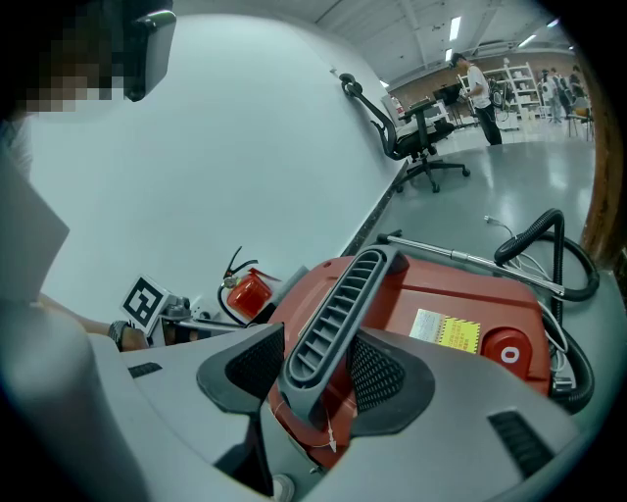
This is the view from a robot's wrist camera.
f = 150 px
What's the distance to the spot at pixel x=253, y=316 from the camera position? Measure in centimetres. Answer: ~42.2 cm
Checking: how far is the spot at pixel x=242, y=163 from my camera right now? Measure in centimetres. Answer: ~48.2 cm
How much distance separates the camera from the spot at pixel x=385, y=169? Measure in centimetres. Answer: ~120.8 cm
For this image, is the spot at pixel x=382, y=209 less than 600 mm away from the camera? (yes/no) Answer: no
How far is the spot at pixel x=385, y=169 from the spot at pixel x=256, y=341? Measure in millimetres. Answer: ~1560 mm
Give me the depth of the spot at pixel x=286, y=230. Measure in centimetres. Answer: ~61.1 cm
